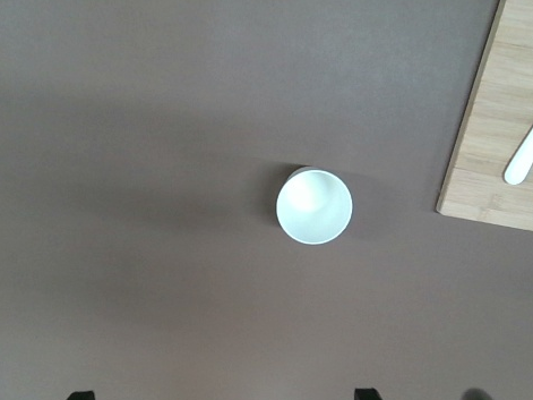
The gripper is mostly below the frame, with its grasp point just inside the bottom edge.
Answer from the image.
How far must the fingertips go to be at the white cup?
365 millimetres
